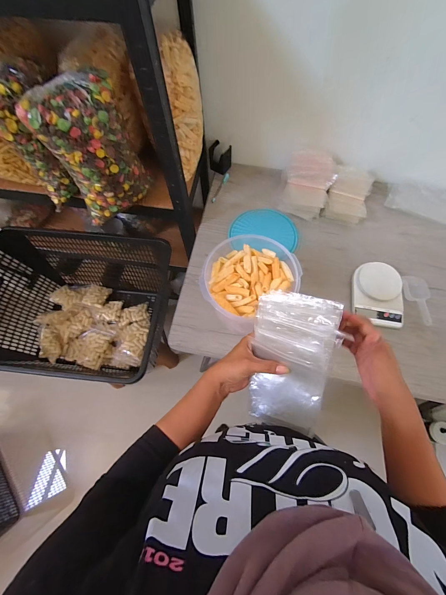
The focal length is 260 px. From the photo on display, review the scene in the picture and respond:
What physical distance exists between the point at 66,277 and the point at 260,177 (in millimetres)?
1037

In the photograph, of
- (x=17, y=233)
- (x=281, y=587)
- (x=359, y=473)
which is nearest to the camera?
(x=281, y=587)

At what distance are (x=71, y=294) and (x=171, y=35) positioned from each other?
0.850m

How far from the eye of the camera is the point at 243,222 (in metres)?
0.833

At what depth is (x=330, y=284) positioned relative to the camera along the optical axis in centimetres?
77.0

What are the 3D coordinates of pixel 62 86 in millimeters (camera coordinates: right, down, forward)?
(-308, -405, 506)

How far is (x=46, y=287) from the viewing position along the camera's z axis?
3.283ft

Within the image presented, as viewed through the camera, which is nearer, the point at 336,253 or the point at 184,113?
the point at 184,113

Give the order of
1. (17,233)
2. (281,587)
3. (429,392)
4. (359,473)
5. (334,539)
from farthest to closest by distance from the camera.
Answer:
(17,233) > (429,392) > (359,473) > (334,539) > (281,587)

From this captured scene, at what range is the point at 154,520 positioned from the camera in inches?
8.20

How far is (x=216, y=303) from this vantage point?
0.556 metres

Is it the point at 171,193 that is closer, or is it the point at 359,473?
the point at 359,473

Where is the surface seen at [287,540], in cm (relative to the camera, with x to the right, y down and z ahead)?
(4.7, 17.7, 19.1)

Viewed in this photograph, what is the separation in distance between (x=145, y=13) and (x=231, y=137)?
522 mm

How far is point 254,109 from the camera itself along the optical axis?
81.6 cm

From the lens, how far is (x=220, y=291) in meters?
0.597

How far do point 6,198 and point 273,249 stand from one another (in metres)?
1.117

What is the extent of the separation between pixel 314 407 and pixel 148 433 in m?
0.263

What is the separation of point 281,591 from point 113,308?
0.954 metres

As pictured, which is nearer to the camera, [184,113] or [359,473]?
[359,473]

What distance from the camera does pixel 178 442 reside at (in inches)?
15.36

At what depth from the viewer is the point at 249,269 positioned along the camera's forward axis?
60.1 cm

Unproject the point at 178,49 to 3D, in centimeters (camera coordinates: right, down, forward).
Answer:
(-9.8, -54.1, 57.3)
